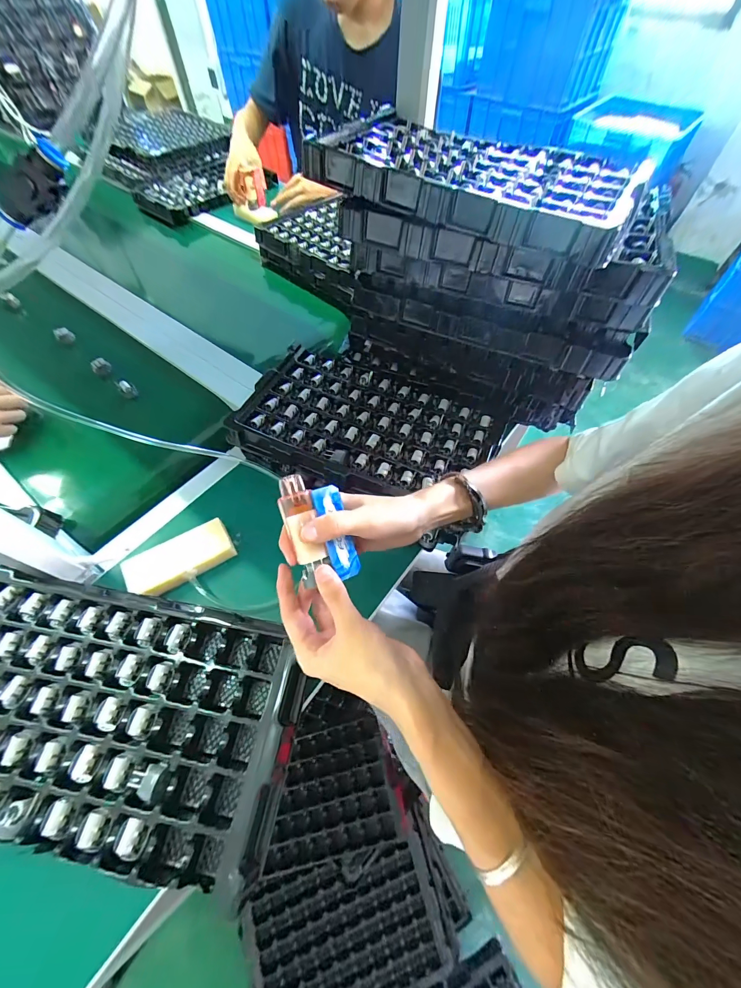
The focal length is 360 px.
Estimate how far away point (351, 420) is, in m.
0.502
